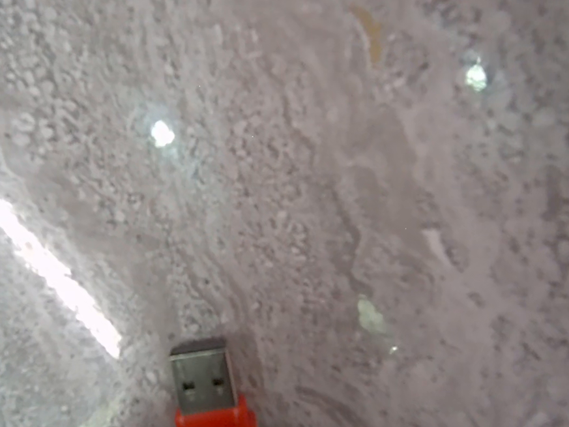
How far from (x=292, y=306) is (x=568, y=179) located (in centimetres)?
5.4

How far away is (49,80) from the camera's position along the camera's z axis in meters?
0.08

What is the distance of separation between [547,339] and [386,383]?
0.03m

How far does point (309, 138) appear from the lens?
0.08m

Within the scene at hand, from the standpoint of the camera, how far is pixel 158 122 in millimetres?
81

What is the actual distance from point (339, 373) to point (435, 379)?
0.02 metres

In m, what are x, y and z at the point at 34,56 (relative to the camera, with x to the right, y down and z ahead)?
(-0.047, -0.027, 0.076)

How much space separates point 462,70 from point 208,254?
0.06m

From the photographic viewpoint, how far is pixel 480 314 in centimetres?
9.4

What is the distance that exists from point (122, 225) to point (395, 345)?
60mm

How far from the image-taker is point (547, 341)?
97mm

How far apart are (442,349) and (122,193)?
7.0 cm

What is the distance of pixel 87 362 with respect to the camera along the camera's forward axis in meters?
0.09

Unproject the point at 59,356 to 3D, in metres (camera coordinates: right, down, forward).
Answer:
(-0.048, 0.029, 0.086)

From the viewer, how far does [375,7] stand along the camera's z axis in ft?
0.27

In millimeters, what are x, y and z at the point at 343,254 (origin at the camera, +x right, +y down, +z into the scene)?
(11, 8, 89)

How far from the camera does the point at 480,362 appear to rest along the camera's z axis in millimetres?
96

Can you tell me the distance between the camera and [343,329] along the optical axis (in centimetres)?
9.1
